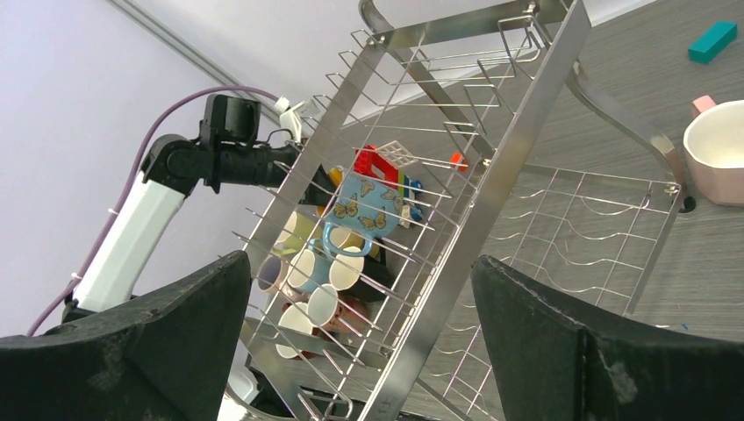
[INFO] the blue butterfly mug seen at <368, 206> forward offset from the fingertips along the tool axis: 289 millimeters
